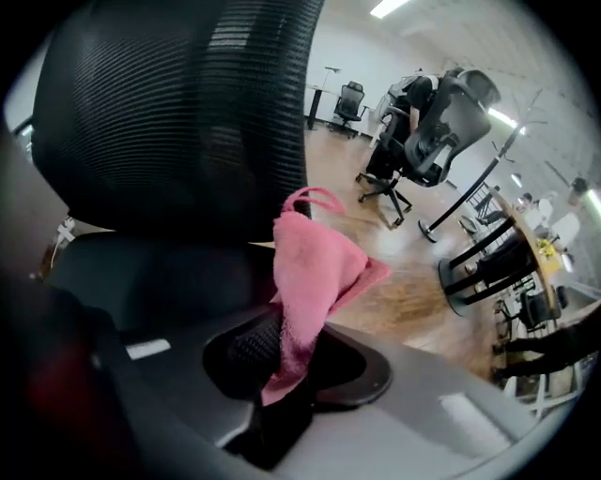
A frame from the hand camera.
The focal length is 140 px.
what depth is the surface at (337, 172) at
Answer in m. Digits only.
1.319
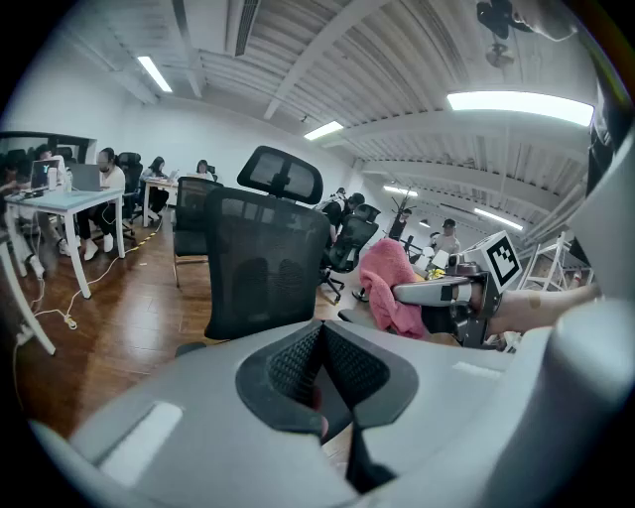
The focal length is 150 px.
what depth is the surface at (307, 340) at
Answer in m. Digits only.
0.087
